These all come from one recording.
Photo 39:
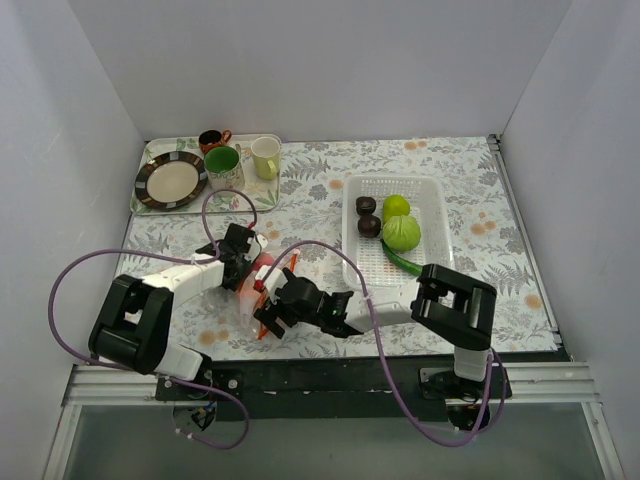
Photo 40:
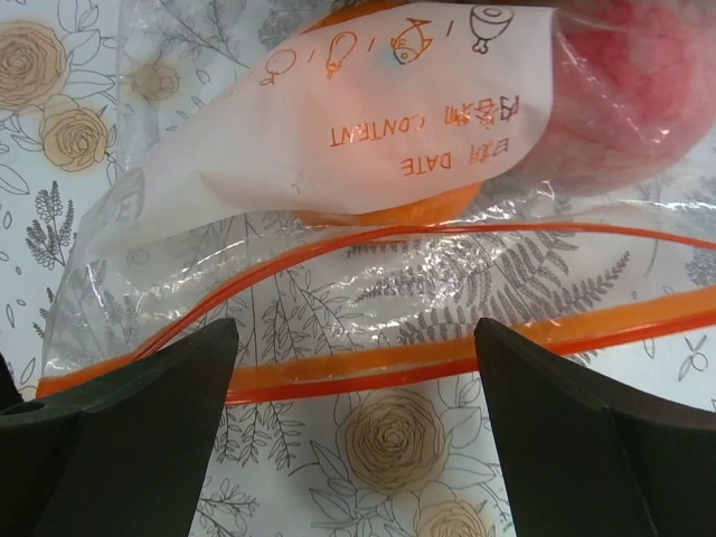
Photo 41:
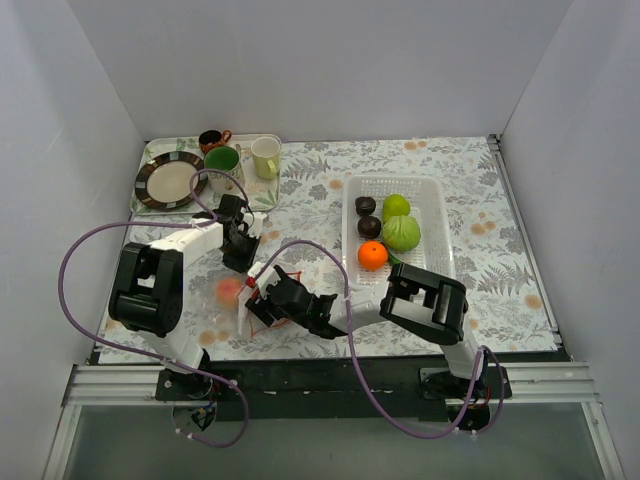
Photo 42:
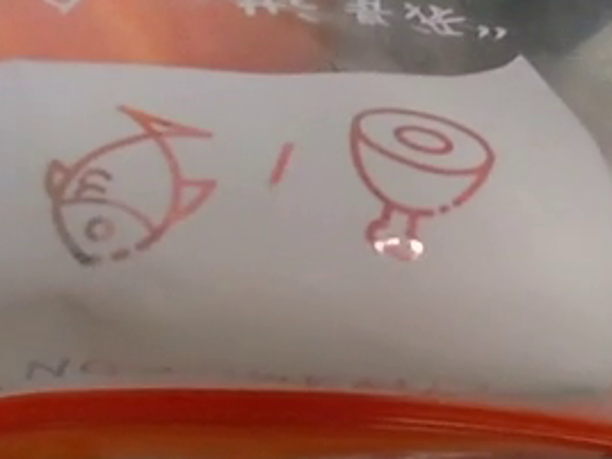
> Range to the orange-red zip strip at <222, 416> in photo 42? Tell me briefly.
Roughly 8.4 cm.
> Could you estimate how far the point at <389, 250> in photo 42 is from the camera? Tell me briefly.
Roughly 8.8 cm from the viewpoint.
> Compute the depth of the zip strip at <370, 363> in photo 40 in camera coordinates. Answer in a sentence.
Its depth is about 16.8 cm.
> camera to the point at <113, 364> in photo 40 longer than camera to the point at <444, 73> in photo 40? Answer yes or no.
Yes
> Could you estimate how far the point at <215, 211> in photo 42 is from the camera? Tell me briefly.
8.7 cm or so.
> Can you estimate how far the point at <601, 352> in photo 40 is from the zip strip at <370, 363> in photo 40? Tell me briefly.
Looks like 9.1 cm.
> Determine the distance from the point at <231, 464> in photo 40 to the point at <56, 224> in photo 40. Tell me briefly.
11.6 cm
